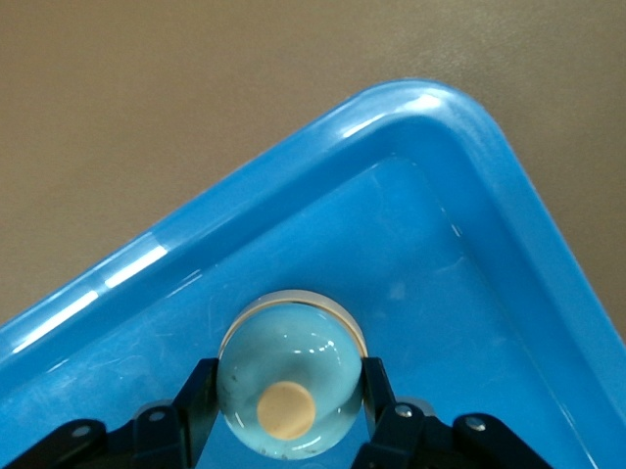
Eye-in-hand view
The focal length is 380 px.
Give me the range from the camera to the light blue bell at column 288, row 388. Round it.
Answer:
It's 13 cm away.
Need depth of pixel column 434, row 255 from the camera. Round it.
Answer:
16 cm or so.
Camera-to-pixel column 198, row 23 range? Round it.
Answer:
16 cm, roughly.
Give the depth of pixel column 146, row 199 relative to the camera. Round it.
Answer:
Around 17 cm.
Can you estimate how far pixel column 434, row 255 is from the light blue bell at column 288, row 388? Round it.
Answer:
8 cm
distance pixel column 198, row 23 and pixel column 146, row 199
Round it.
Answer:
About 8 cm.
